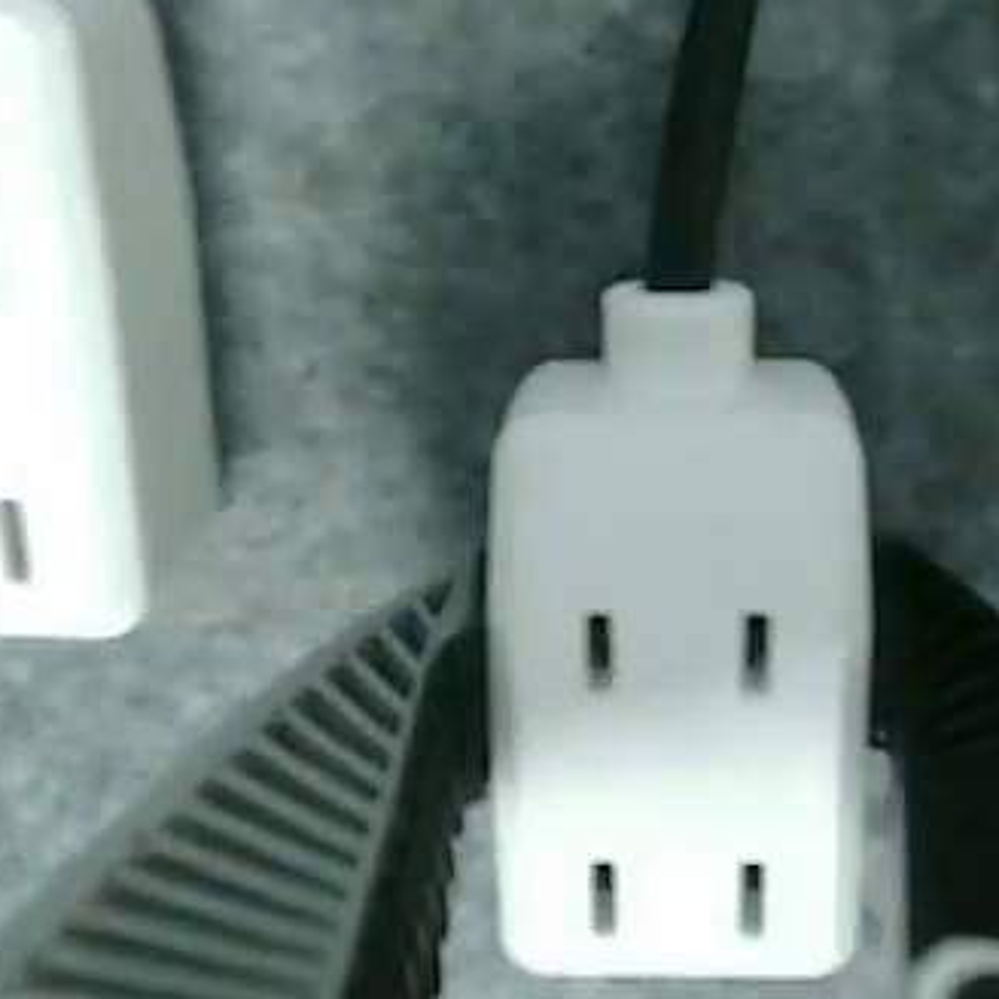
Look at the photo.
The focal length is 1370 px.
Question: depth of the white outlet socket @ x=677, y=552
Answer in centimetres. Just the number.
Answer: 10.2

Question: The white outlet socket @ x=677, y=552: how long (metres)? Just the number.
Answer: 0.056

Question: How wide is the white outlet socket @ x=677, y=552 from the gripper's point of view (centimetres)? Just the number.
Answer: 2.9

